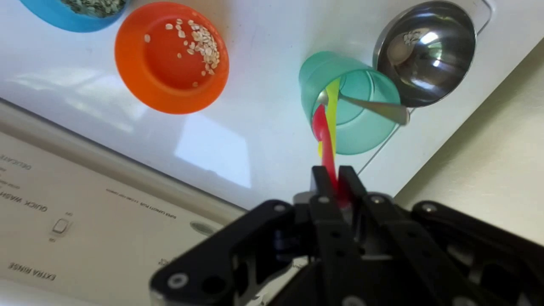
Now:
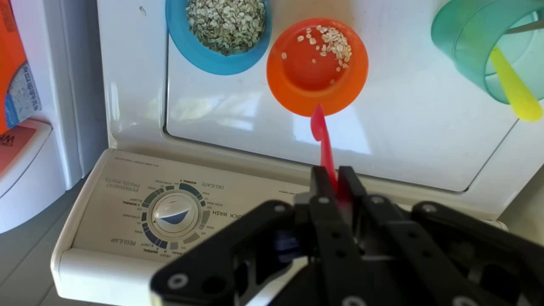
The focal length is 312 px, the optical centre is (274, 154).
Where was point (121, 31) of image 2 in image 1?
out of view
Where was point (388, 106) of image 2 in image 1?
[248, 129]
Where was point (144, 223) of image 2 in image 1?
out of view
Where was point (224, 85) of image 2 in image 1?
[69, 48]
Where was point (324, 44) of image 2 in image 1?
[193, 42]
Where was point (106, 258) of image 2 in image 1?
out of view
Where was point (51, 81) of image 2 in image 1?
out of view
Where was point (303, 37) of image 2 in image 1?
[172, 26]
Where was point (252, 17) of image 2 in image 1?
out of view
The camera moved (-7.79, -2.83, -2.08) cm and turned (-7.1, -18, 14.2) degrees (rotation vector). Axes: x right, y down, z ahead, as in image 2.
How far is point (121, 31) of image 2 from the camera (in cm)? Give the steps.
Match in image 1: out of view, so can't triangulate
Depth: about 40.0 cm
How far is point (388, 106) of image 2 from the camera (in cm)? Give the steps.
Match in image 1: (248, 129)
Lens distortion: small
With the camera's turn undone = (248, 129) rotated by (7.1, 18, -14.2) degrees = (336, 84)
Parallax in x = 336 - 388 = -52 px
Pixels from centre = 336 - 274 = 62 px
Depth = (focal length * move right - pixels from centre * move ahead) / parallax = (312 * (-7.79) - 62 * (-2.08)) / (-52) = (-2430.48 - (-128.96)) / (-52) = -2301.52 / (-52) = 44.3 cm
